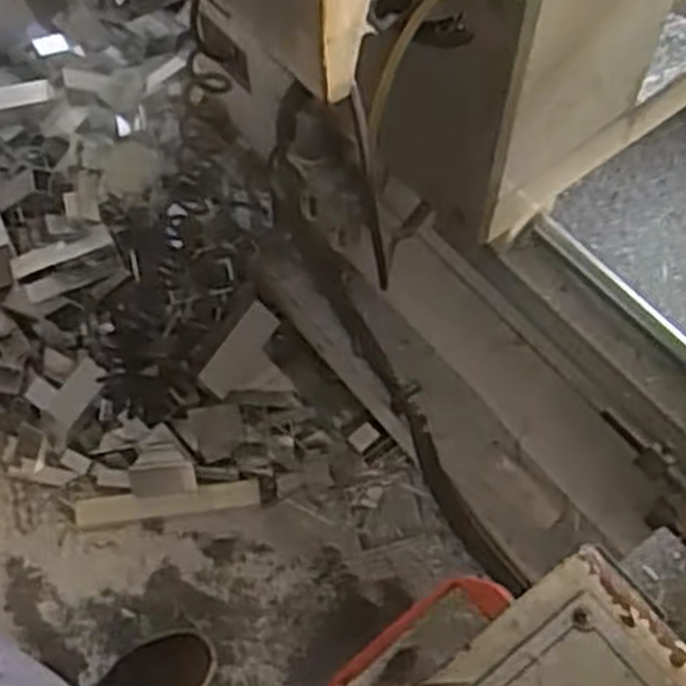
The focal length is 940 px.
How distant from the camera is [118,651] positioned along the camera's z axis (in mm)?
1246

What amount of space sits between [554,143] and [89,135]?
787 mm

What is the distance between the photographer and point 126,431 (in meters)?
1.347

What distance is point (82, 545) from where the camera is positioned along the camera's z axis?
4.339 ft

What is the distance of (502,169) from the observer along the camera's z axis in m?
0.848

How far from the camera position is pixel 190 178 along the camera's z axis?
1.366m

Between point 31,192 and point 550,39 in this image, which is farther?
point 31,192

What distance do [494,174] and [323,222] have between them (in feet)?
1.125

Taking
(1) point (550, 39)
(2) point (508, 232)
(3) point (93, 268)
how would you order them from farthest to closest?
(3) point (93, 268)
(2) point (508, 232)
(1) point (550, 39)

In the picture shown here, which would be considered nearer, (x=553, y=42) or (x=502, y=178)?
(x=553, y=42)

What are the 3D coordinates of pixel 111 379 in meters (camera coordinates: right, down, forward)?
(-0.328, 0.052, 1.321)

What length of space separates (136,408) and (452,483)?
0.461 meters

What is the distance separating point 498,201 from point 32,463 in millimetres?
803

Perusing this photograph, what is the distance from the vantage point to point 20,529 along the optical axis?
1.331 meters

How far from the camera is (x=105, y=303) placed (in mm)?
1317

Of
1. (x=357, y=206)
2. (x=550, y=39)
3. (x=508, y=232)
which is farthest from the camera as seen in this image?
(x=357, y=206)

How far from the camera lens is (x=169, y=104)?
1.408 metres

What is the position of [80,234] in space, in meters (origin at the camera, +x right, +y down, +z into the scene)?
(-0.372, -0.153, 1.320)

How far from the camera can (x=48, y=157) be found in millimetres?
1412

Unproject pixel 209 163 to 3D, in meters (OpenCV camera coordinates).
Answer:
(-0.193, -0.259, 1.357)

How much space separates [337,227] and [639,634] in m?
0.723

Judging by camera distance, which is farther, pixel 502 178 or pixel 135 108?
pixel 135 108

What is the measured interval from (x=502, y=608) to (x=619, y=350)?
0.469m
